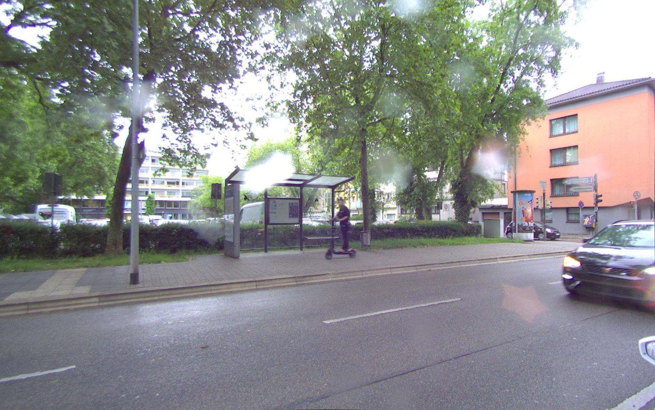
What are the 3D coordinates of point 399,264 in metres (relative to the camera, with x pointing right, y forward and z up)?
(2.06, 10.01, -1.64)

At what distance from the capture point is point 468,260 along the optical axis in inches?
453

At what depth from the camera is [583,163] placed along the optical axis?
1186 inches

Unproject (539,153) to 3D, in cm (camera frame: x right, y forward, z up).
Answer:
(2069, 3321, 507)

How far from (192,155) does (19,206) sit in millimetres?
76706

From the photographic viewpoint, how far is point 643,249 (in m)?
5.67

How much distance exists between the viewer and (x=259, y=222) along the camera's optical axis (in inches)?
607

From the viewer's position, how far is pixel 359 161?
615 inches

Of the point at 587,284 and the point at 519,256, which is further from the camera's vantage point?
the point at 519,256

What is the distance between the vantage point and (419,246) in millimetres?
14067

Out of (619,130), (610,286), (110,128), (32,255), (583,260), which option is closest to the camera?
(610,286)

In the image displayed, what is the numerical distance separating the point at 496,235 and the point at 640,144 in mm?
18101

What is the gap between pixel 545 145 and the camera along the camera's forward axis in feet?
108

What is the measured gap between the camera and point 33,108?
21396mm

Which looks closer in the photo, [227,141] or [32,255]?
[32,255]

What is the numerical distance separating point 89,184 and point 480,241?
191 ft

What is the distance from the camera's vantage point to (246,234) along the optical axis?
14730mm

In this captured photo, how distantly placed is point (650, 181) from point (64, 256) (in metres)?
38.6

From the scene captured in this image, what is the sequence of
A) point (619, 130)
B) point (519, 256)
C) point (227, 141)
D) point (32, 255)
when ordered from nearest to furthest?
point (32, 255) < point (519, 256) < point (227, 141) < point (619, 130)

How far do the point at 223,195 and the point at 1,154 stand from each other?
1806 centimetres

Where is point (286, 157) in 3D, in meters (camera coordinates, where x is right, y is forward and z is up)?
(-5.25, 40.62, 5.77)

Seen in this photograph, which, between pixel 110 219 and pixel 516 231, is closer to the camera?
pixel 110 219

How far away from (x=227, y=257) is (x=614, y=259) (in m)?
9.35
